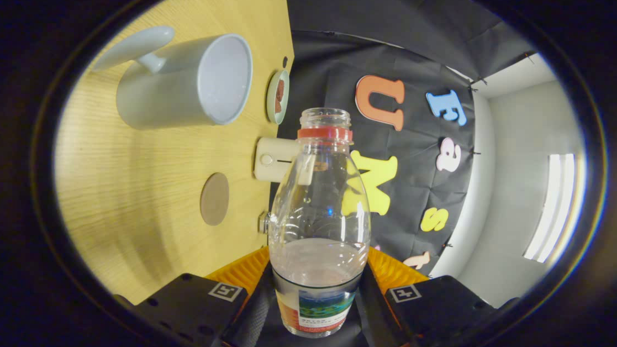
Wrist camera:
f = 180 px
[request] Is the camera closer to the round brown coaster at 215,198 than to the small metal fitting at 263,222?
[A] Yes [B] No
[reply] A
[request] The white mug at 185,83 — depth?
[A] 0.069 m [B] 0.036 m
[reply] A
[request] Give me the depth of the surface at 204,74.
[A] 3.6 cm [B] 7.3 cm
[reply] B
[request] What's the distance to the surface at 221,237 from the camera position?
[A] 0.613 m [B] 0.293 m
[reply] B
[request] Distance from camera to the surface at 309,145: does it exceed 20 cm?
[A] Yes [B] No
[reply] B
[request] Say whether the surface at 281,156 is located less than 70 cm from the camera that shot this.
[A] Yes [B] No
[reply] A
